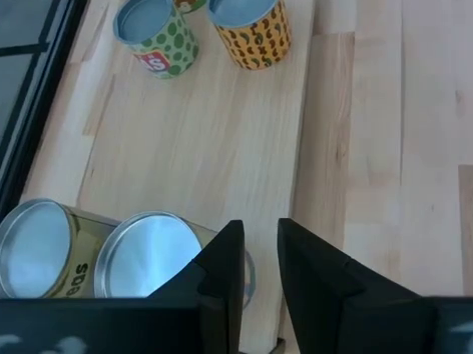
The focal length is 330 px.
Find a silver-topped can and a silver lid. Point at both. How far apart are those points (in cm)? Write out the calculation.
Silver-topped can: pixel (49, 238), depth ≈ 20.6 cm
Silver lid: pixel (151, 245), depth ≈ 18.1 cm
Gap across the image ≈ 7.2 cm
Depth gap = 20.6 − 18.1 = 2.5 cm
Total distance = √(gap across the image² + depth gap²) = √(7.2² + 2.5²) = 7.6 cm
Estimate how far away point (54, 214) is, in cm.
20.9
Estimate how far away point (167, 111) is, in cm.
33.0
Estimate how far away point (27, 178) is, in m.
0.430
